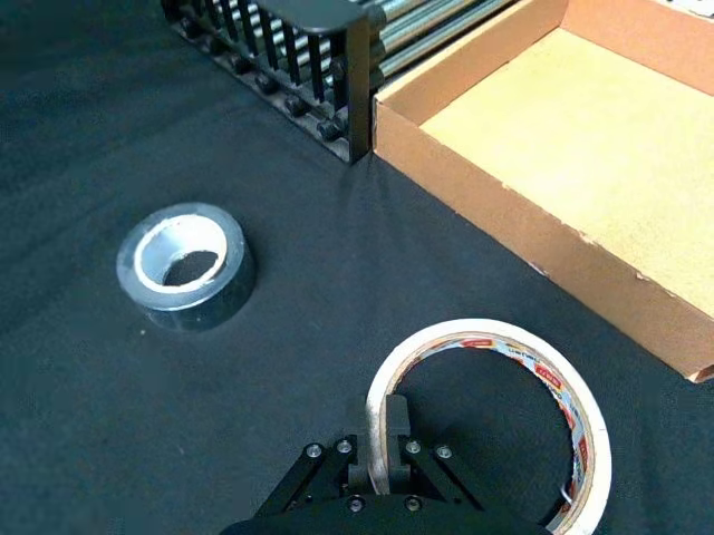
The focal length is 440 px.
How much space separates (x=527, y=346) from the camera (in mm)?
186

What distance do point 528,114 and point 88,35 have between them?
0.339 meters

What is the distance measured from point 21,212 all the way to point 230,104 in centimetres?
14.0

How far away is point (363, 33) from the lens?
0.197 metres

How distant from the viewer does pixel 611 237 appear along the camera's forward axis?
22.8 cm

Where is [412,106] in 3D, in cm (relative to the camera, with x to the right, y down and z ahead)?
(3.1, -9.9, 25.7)

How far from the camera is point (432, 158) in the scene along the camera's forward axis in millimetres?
229

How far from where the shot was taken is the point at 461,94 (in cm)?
28.9

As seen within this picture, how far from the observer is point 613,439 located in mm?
175

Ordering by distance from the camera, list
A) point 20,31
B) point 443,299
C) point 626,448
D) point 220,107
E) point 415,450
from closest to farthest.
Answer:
1. point 415,450
2. point 626,448
3. point 443,299
4. point 220,107
5. point 20,31

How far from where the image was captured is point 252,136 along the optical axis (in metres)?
0.275

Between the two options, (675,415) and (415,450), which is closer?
(415,450)

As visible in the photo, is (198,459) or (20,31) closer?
(198,459)

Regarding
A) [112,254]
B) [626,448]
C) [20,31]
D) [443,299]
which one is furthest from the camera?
[20,31]

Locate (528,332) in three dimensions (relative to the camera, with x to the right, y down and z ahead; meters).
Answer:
(0.072, 0.025, 0.188)

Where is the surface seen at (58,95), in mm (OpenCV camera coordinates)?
(-211, -125, 305)

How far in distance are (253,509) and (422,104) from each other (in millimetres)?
229

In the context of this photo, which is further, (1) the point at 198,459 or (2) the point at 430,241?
(2) the point at 430,241

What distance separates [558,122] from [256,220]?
0.643 feet

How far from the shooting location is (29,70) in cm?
32.1

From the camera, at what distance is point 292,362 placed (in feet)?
0.644

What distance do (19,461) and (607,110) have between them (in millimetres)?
362

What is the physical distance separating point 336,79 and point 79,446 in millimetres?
202
